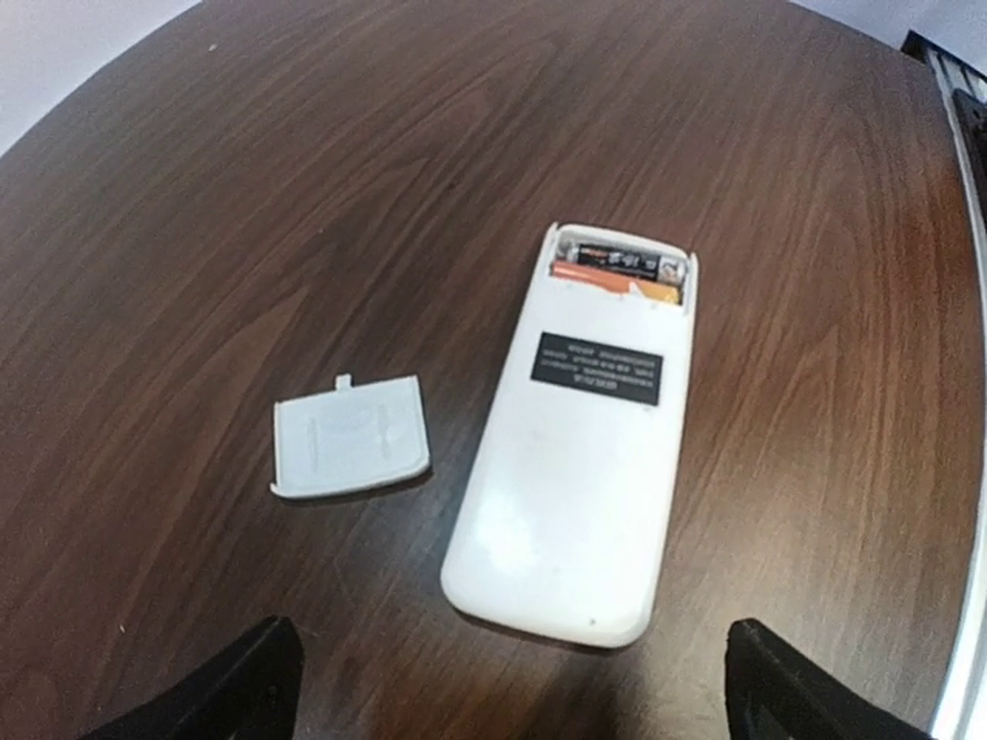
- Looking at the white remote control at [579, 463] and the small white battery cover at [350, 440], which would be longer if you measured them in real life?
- The white remote control
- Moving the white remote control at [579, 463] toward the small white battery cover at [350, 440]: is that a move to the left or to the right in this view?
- Left
